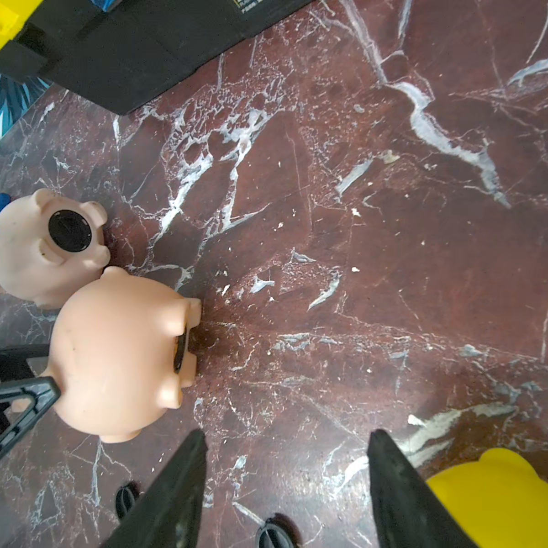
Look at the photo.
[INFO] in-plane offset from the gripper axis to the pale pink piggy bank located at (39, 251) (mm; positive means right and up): (-245, -33)
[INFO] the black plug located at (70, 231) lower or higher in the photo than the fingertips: higher
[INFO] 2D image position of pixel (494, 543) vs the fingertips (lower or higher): lower
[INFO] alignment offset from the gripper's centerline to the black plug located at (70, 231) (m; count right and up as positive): (-0.238, -0.028)
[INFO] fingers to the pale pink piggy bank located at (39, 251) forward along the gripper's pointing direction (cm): 21.4
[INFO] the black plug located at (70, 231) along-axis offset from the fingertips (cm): 25.6
